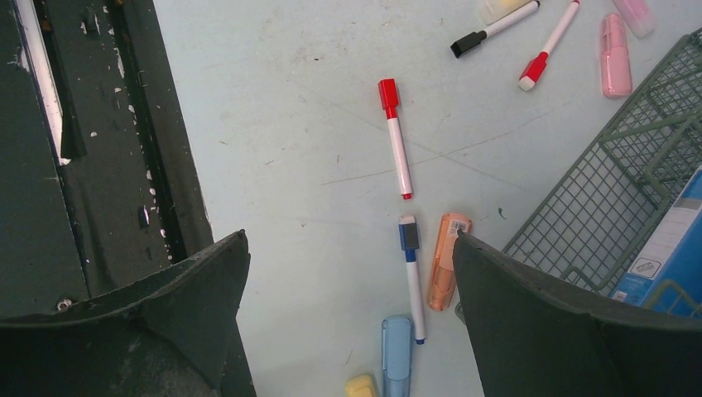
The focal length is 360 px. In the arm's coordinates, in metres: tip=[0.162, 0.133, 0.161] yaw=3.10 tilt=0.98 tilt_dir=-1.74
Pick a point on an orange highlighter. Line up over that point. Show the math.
Orange highlighter: pixel (442, 284)
Where the gripper would land: (316, 232)
Error right in the image ≈ 0.107 m
Error up in the image ≈ -0.046 m
Image right, in the arm's axes = (cos(yaw), sin(yaw)) = (cos(3.10), sin(3.10)) = (-0.999, 0.042)
Image up, in the arm's axes = (-sin(yaw), cos(yaw)) = (-0.042, -0.999)
Move = error right × image right + error up × image up = 0.107 × (-0.999, 0.042) + (-0.046) × (-0.042, -0.999) = (-0.105, 0.050) m
New position = tip + move = (0.162, 0.133) + (-0.105, 0.050) = (0.057, 0.183) m
Length of the move = √((-0.105)² + 0.050²) = 0.116 m
Lined up to begin with (within 0.02 m)? 0.116 ≥ 0.02, so no
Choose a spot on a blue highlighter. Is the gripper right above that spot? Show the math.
Blue highlighter: pixel (396, 324)
Where the gripper would land: (316, 232)
Error right in the image ≈ 0.065 m
Error up in the image ≈ -0.077 m
Image right, in the arm's axes = (cos(yaw), sin(yaw)) = (cos(3.10), sin(3.10)) = (-0.999, 0.042)
Image up, in the arm's axes = (-sin(yaw), cos(yaw)) = (-0.042, -0.999)
Move = error right × image right + error up × image up = 0.065 × (-0.999, 0.042) + (-0.077) × (-0.042, -0.999) = (-0.062, 0.080) m
New position = tip + move = (0.162, 0.133) + (-0.062, 0.080) = (0.100, 0.213) m
Length of the move = √((-0.062)² + 0.080²) = 0.101 m
Lined up (within 0.02 m)? 0.101 ≥ 0.02, so no
